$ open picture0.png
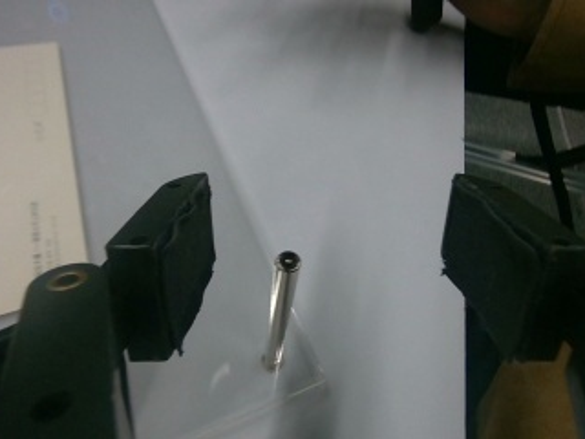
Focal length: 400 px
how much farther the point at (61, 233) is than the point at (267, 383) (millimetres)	30
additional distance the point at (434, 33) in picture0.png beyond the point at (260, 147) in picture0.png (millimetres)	108
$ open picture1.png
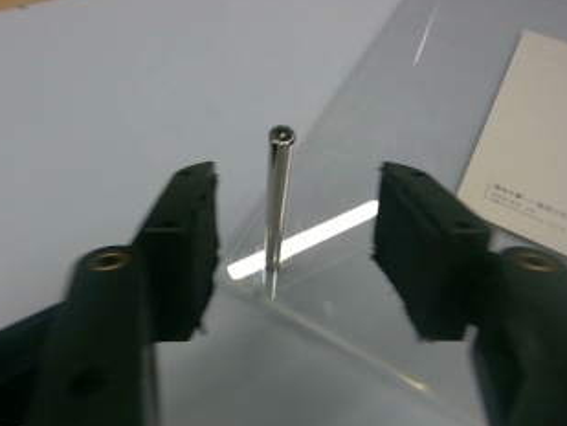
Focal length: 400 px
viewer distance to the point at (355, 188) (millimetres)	167
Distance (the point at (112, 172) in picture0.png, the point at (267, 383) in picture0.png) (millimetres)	126
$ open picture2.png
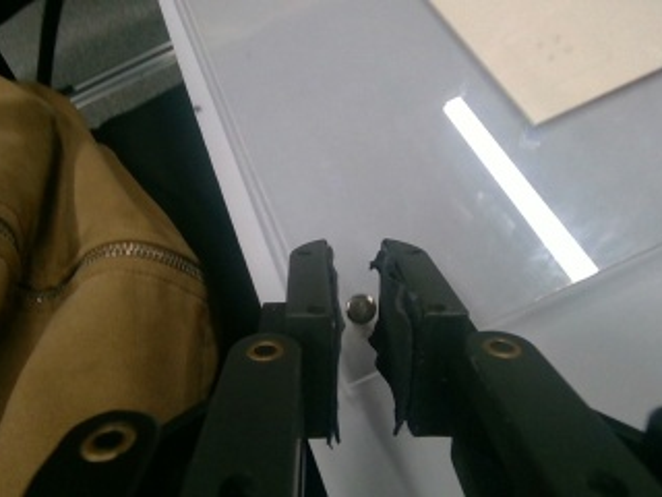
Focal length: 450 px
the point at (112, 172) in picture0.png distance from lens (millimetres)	196
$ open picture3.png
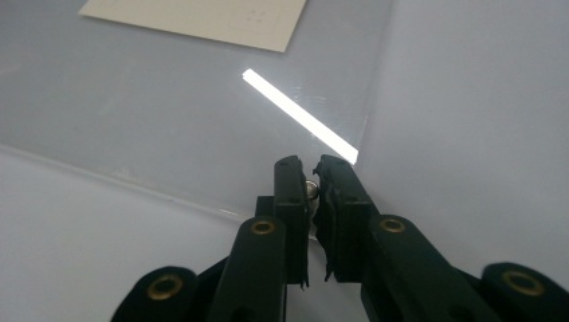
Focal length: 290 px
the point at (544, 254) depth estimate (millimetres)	106
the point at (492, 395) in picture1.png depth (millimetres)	68
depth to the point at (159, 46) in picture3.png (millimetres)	165
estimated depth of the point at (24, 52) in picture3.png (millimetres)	171
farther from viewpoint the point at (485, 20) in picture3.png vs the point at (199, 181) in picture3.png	point at (485, 20) in picture3.png
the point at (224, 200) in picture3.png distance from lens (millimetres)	124
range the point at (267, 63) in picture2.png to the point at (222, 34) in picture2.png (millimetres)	35
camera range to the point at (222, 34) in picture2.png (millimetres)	234
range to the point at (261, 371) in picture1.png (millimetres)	128
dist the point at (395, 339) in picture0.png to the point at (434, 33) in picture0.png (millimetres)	276
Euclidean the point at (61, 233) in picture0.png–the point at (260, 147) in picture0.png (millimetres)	105
